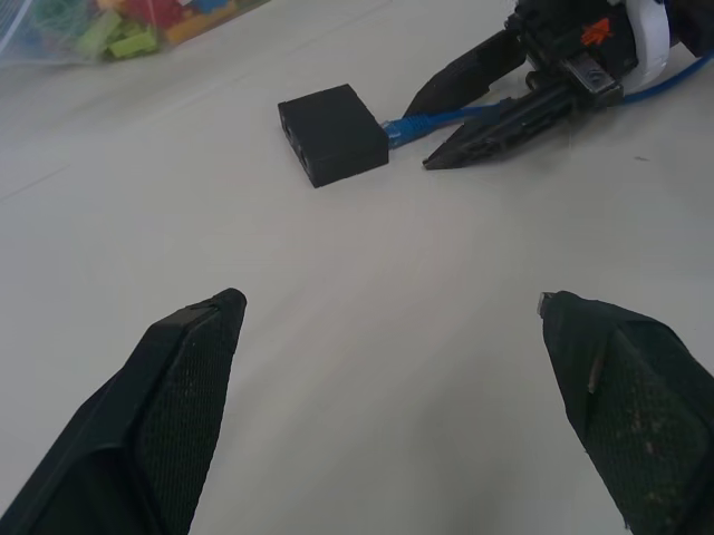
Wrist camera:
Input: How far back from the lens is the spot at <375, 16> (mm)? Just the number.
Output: 373
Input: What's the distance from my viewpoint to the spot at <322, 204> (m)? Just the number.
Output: 0.242
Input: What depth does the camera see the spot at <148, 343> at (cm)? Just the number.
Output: 7.2
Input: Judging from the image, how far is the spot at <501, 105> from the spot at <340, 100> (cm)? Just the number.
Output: 9.5
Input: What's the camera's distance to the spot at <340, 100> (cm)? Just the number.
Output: 26.7
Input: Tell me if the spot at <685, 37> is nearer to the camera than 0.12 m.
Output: No.
